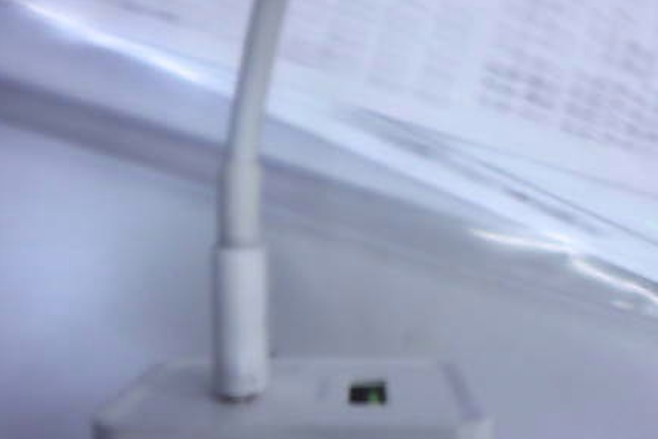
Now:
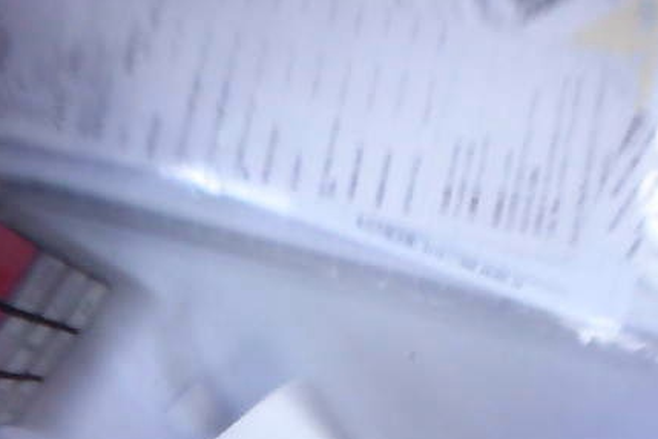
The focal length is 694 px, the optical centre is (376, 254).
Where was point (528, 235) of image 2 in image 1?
[623, 149]
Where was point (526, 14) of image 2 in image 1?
out of view
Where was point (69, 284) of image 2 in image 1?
out of view
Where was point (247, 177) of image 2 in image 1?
[138, 8]
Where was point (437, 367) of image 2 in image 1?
[454, 358]
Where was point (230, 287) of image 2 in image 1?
[105, 210]
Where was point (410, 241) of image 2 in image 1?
[423, 147]
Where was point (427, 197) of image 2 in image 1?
[459, 73]
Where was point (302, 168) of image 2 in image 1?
[243, 0]
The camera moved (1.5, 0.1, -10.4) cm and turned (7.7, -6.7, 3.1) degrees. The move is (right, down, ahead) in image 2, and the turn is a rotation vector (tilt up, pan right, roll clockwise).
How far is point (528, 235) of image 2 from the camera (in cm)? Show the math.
In image 1: (623, 149)
Lens distortion: small
With the camera's turn undone = (623, 149) rotated by (-7.7, 6.7, -3.1) degrees = (711, 224)
Parallax in x = 711 − 528 = 183 px
Pixels from centre = 711 − 376 = 335 px
Depth = (focal length × move right − pixels from centre × move ahead) / parallax = (694 × 1.5 − 335 × (-10.4)) / 183 = (1041 − (-3484)) / 183 = 4525 / 183 = 24.7 cm
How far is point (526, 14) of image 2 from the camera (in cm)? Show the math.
In image 1: out of view, so can't triangulate
Depth ≈ 26.1 cm
